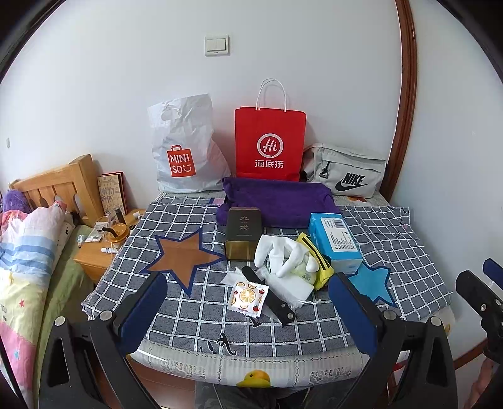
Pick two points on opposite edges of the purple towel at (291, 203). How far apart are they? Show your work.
Actual size ≈ 33.8 cm
Edge pixels: (226, 201), (336, 206)
Size in the image = √((336 − 226)² + (206 − 201)²) = 110 px
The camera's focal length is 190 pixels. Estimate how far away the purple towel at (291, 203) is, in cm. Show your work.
Distance = focal length × actual size ÷ size in the image = 190 × 33.8 ÷ 110 = 58.4 cm
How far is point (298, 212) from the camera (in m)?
0.564
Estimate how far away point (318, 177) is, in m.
0.656
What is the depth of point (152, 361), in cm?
22.9
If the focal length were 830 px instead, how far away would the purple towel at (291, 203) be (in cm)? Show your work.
Distance = focal length × actual size ÷ size in the image = 830 × 33.8 ÷ 110 = 255.0 cm
